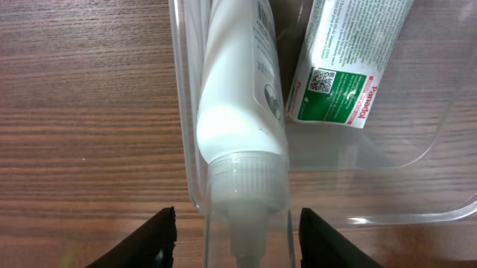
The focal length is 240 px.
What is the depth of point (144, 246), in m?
0.066
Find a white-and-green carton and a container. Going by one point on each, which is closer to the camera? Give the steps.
White-and-green carton: pixel (353, 29), depth ≈ 12.9 cm
Container: pixel (384, 173), depth ≈ 21.7 cm
Comparison: 12.9 < 21.7
Answer: white-and-green carton
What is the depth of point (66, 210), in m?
0.229
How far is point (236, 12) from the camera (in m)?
0.095
